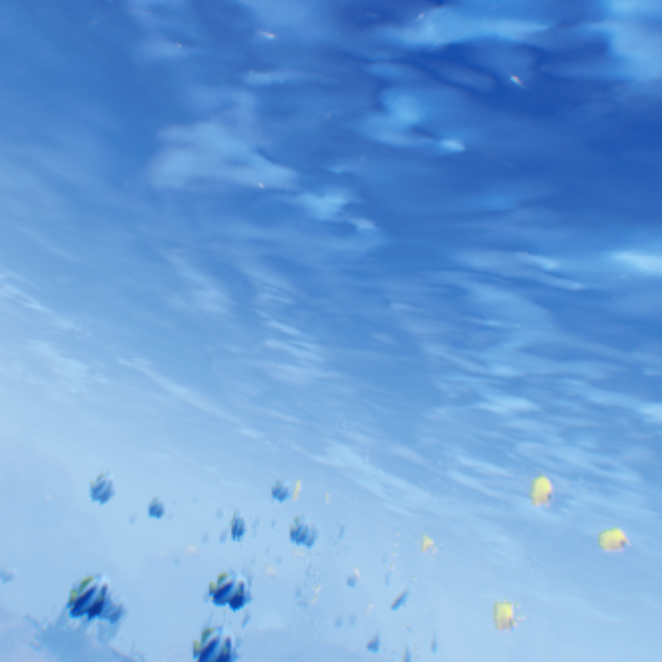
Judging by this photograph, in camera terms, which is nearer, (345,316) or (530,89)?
(530,89)

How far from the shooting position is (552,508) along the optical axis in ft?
88.7

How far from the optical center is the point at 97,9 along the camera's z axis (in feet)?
30.6

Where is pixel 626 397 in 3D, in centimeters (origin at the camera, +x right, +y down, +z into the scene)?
(682, 143, 1673)

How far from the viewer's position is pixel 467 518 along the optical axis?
32.9 meters

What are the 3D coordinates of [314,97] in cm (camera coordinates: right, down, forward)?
(-28, -377, 1004)

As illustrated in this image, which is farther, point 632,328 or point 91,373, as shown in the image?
point 91,373

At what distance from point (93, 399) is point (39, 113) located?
84.8ft

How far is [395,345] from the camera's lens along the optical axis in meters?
17.7

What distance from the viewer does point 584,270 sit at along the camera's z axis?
12516 mm

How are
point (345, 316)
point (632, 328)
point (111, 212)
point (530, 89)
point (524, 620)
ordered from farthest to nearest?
point (524, 620) → point (345, 316) → point (111, 212) → point (632, 328) → point (530, 89)

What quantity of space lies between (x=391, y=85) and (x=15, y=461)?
114ft

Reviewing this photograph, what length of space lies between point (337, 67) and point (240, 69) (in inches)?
64.1

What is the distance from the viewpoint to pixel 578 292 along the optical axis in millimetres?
13225

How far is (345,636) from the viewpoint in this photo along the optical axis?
1740 inches

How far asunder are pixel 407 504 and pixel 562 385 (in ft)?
61.2

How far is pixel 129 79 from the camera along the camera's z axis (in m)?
10.7

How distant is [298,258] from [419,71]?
6.47 metres

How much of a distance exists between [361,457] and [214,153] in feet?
63.7

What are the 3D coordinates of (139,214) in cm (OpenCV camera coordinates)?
(-470, -286, 1500)

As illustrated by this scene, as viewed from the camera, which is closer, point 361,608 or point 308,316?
point 308,316

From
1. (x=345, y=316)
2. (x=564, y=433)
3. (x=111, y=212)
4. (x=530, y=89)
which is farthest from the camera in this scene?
(x=564, y=433)

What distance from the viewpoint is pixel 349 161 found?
1130 cm
